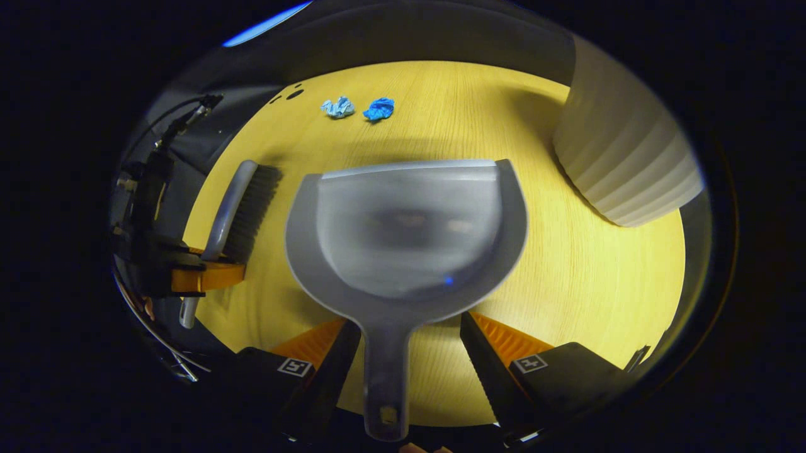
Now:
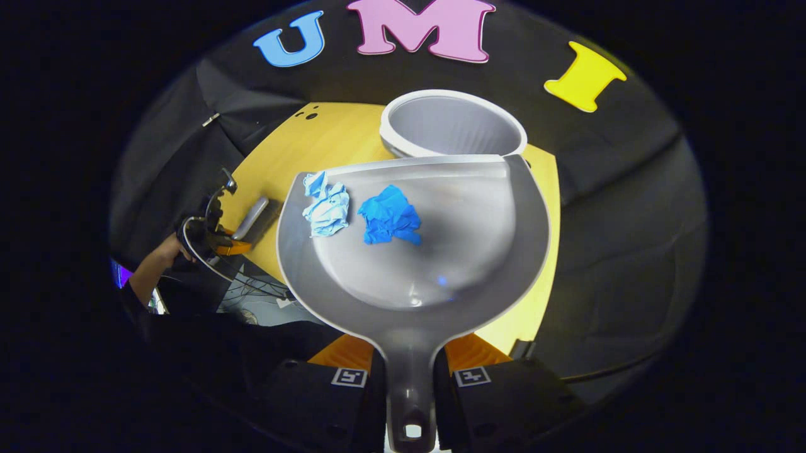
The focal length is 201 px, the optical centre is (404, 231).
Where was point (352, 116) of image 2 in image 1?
[352, 82]
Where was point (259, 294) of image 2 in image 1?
hidden
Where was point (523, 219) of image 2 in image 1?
moved
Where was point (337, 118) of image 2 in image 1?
[335, 88]
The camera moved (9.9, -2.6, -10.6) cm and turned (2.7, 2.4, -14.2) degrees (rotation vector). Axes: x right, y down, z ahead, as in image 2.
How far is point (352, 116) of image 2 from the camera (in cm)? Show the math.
Match in image 1: (352, 82)
Lens distortion: too large to triangulate
Depth ≈ 42.0 cm
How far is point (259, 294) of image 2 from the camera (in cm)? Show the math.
Match in image 1: hidden, so can't triangulate
Depth ≈ 96.5 cm
